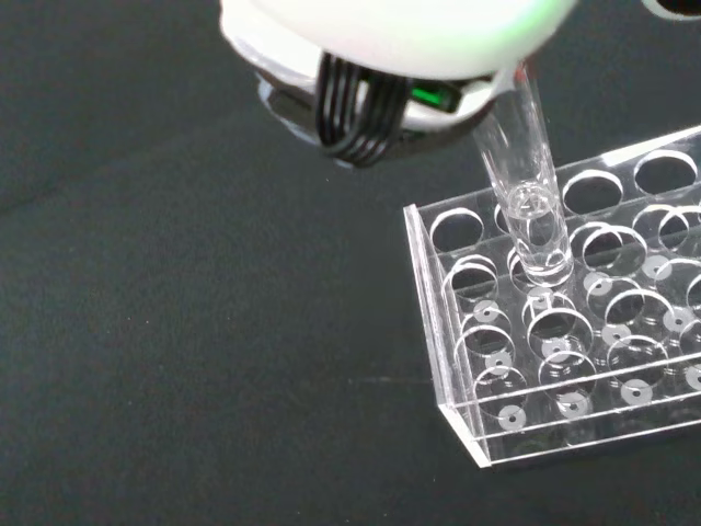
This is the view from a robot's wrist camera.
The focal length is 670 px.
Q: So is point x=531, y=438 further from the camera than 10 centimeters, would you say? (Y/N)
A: Y
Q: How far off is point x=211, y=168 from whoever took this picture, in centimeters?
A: 40.5 centimeters
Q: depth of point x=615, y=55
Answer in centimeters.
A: 34.4 centimeters
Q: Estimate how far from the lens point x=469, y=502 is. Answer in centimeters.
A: 26.3 centimeters
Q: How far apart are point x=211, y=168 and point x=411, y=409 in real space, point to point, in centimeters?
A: 20.1 centimeters
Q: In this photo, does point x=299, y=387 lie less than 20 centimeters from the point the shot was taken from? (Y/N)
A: N
